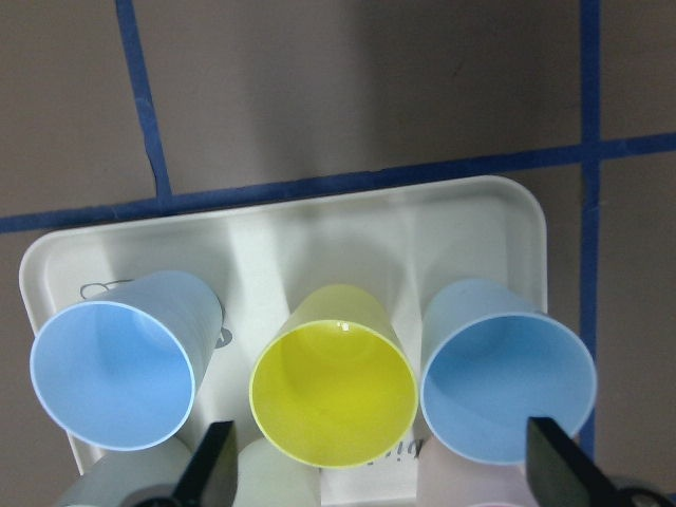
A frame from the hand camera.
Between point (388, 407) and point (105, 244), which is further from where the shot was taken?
point (105, 244)
